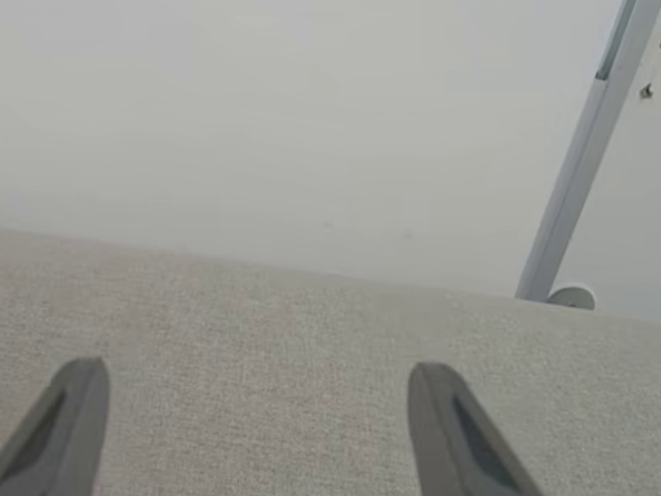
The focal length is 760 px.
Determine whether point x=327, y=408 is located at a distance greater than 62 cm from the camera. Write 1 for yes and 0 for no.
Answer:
0
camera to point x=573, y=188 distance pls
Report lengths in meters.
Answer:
0.674 m
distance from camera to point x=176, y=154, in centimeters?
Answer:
59.3 cm
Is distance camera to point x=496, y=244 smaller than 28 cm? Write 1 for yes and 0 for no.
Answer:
0
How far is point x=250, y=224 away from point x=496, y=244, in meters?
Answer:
0.207 m
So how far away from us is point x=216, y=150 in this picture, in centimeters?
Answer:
59.4 cm
